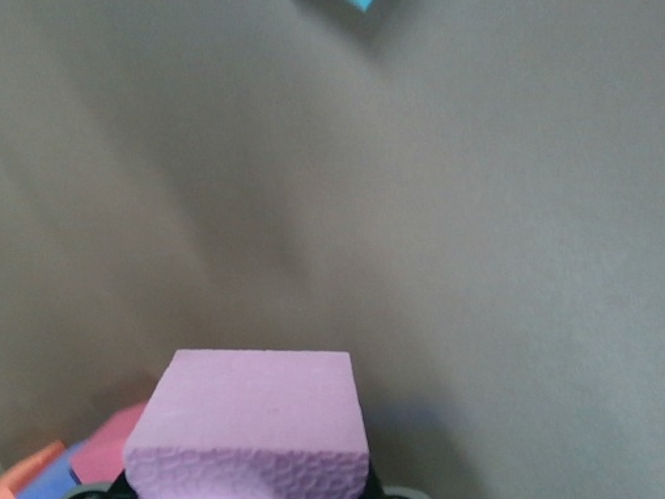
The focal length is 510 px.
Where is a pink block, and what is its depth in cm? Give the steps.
Pixel: (248, 448)
Edges: (127, 471), (367, 471)
Size in the image = 367 - 127 = 240 px
Real size ≈ 5.9 cm
Depth = focal length · real size / size in the image = 510 · 5.9 / 240 = 12.5 cm
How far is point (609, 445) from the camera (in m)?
0.298
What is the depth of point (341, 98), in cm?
28.1
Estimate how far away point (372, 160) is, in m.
0.287
